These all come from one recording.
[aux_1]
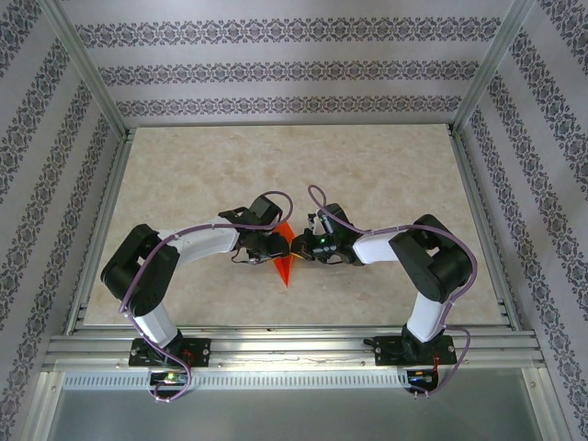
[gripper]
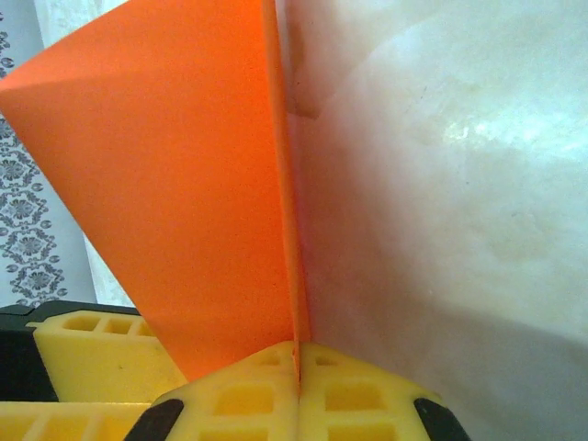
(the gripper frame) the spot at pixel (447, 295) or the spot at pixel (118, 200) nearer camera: The spot at pixel (447, 295)
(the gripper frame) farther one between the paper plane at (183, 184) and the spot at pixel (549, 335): The paper plane at (183, 184)
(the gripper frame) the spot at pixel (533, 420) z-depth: 65 mm
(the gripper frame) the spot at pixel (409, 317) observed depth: 83 mm
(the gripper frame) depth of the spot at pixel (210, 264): 101 mm
